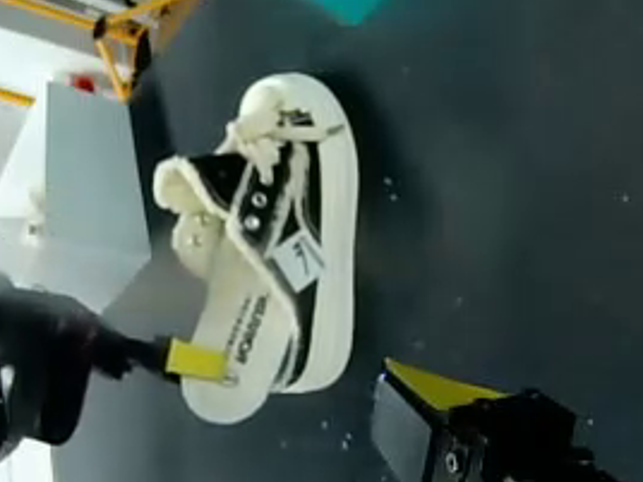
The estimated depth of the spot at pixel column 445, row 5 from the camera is 35.4 cm.
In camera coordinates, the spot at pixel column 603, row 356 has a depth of 24.9 cm.
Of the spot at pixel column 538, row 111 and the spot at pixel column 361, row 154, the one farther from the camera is the spot at pixel column 361, row 154.
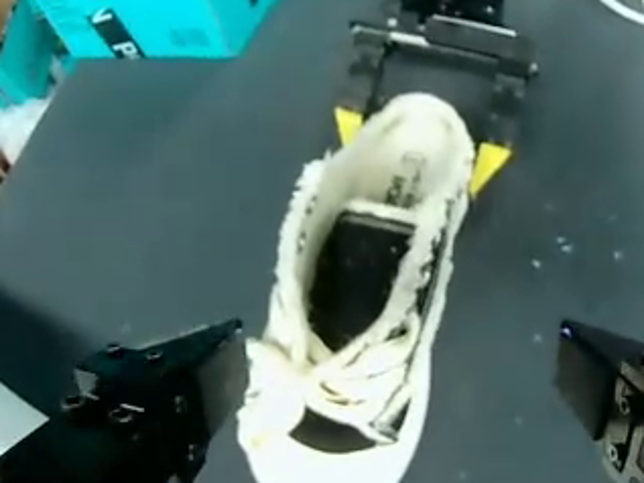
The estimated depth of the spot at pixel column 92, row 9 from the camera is 37.3 cm.
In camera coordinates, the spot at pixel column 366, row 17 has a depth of 37.8 cm.
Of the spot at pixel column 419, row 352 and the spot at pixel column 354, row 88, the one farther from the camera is the spot at pixel column 354, row 88.
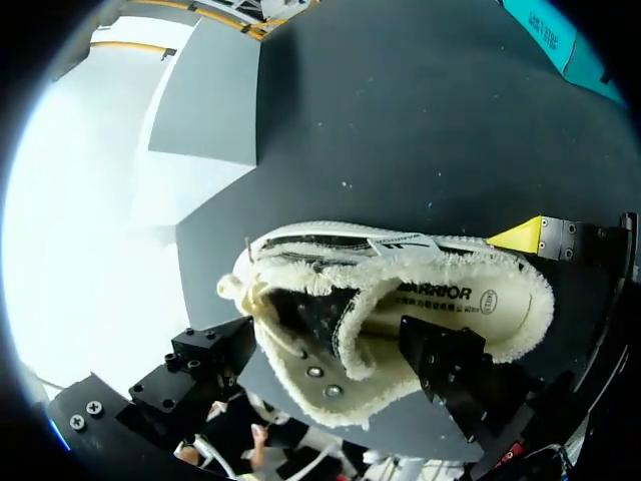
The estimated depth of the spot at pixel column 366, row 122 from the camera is 16.1 cm.
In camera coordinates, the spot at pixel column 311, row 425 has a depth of 23.8 cm.
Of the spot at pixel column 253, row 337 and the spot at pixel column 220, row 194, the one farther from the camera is the spot at pixel column 220, row 194.
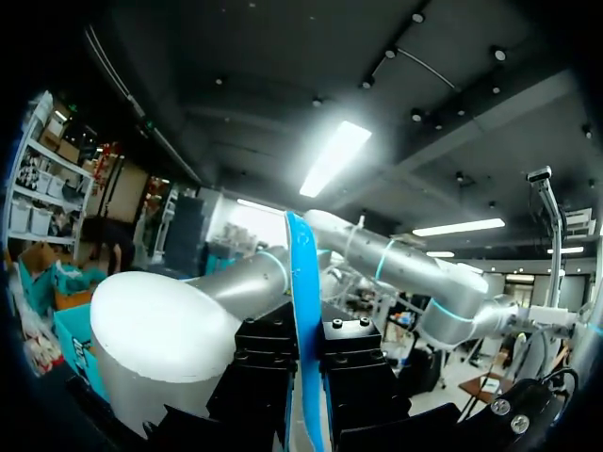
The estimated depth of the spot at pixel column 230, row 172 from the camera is 575.3 cm.
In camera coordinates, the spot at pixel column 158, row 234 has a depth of 304.8 cm.
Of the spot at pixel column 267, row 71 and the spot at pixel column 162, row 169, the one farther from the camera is the spot at pixel column 162, row 169.
